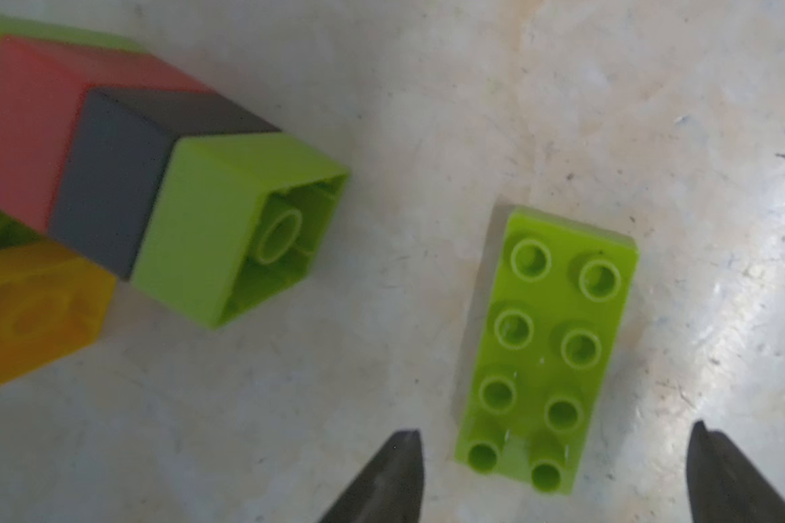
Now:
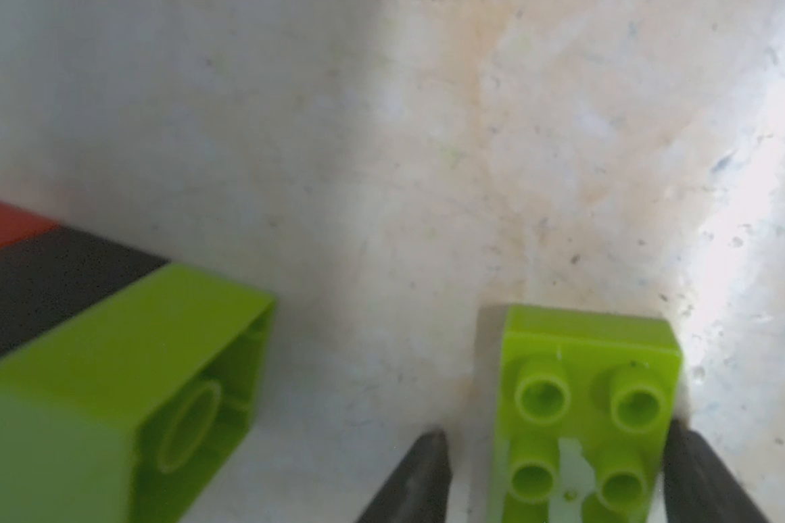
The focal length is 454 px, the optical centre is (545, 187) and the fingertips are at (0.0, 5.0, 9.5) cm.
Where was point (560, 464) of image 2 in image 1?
[537, 320]
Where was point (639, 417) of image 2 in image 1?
[601, 290]
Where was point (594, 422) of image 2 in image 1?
[567, 291]
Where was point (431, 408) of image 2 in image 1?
[444, 282]
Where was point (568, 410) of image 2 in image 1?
[548, 273]
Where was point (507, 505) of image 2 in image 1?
[491, 350]
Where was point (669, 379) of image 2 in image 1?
[626, 270]
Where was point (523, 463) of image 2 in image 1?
[509, 314]
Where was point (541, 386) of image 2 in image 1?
[531, 249]
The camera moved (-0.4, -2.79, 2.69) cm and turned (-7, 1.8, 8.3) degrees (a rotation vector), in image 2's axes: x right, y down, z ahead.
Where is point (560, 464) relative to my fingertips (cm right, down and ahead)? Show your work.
Match in image 1: (537, 320)
Lens distortion: small
Corrected for the turn = (537, 320) rotated by (7, -1.8, -8.3) degrees = (538, 263)
Disparity in y = 263 - 464 = -201 px
Pixels from centre = 263 - 187 = 76 px
Depth = (focal length * move down - pixels from centre * move ahead) / disparity = (454 * (-2.79) - 76 * 2.69) / (-201) = (-1266.66 - 204.44) / (-201) = -1471.1 / (-201) = 7.3 cm
Right of the camera ≈ 0.2 cm
Down from the camera ≈ 4.2 cm
Offset = (right, down, depth) - fingertips = (0.2, 4.2, 7.3) - (0.0, 5.0, 9.5) = (0.2, -0.8, -2.2) cm
Would closing now pinch that exact spot? maybe
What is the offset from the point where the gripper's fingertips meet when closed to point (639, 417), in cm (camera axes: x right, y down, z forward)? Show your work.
Match in image 1: (601, 290)
Lens distortion: small
Corrected for the turn = (601, 290) rotated by (7, -1.8, -8.3) degrees = (596, 225)
Disparity in y = 225 - 417 = -192 px
Pixels from centre = 225 - 187 = 38 px
Depth = (focal length * move down - pixels from centre * move ahead) / disparity = (454 * (-2.79) - 38 * 2.69) / (-192) = (-1266.66 - 102.22) / (-192) = -1368.88 / (-192) = 7.1 cm
Right of the camera ≈ 1.5 cm
Down from the camera ≈ 3.4 cm
Offset = (right, down, depth) - fingertips = (1.5, 3.4, 7.1) - (0.0, 5.0, 9.5) = (1.5, -1.6, -2.4) cm
Would closing now pinch that exact spot? no
